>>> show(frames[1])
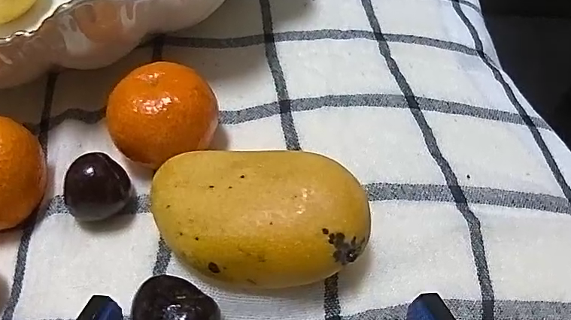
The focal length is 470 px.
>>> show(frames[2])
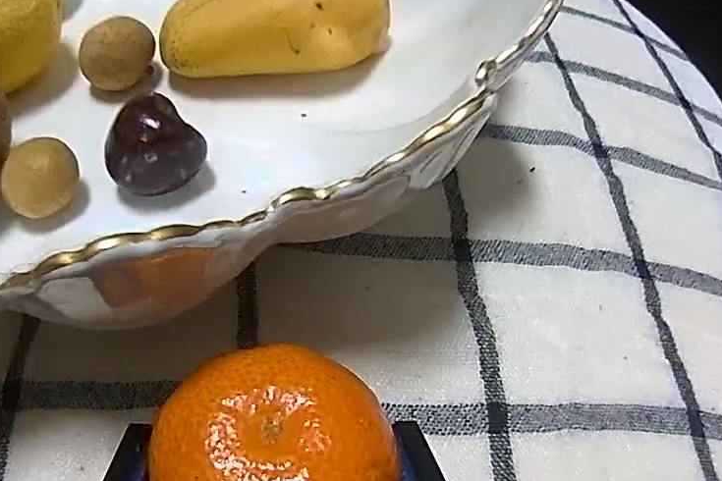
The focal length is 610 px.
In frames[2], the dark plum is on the left.
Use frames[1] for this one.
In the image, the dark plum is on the left.
